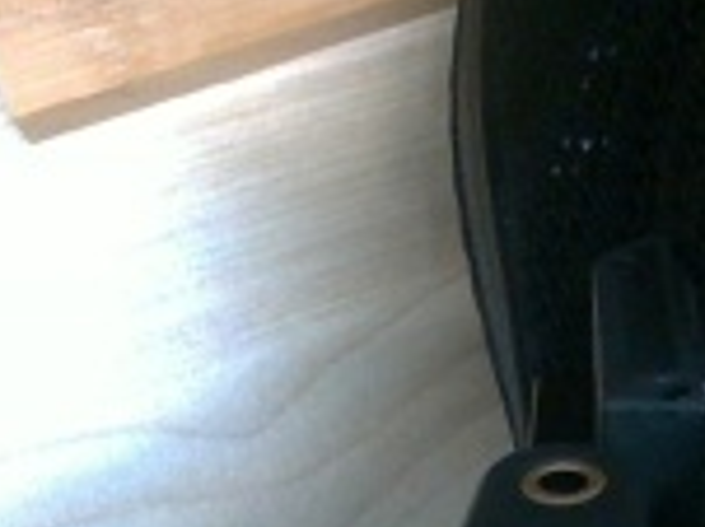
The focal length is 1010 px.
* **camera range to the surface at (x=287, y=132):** 20.3 cm
